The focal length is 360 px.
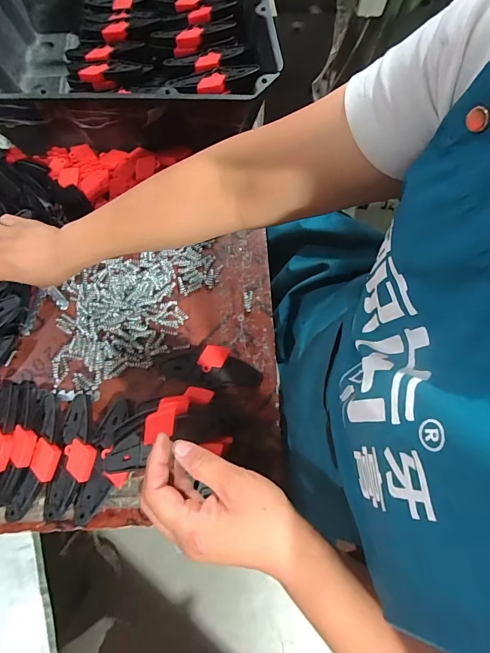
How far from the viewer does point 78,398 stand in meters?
0.443

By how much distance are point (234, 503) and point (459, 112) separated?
0.920 ft

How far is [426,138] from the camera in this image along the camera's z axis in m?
0.211

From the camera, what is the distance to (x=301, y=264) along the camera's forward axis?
1.610 ft

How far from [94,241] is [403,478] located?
1.053 feet

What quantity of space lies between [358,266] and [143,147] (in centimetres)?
36.5

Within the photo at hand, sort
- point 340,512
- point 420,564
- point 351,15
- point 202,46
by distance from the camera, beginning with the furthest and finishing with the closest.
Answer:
point 351,15 → point 202,46 → point 340,512 → point 420,564

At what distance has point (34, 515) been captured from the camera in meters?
0.432

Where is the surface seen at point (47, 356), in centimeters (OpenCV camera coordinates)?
(-25.5, 3.3, 46.7)

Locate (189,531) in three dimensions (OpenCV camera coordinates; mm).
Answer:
(-38, 132, 267)

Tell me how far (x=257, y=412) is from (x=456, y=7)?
406mm

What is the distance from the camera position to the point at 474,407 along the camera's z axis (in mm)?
179

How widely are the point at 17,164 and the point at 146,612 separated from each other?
1.112 meters

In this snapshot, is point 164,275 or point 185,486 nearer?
point 185,486

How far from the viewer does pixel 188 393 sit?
44.4 centimetres

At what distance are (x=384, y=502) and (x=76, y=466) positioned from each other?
339mm

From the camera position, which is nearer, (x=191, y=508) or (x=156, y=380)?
(x=191, y=508)

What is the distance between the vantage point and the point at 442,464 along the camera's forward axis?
0.173m

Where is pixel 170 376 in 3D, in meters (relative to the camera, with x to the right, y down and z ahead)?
(-0.094, 0.056, 0.463)

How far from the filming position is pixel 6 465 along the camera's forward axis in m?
0.412

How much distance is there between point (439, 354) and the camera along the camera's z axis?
21.1cm

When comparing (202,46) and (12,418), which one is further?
(202,46)

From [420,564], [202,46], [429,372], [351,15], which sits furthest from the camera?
[351,15]
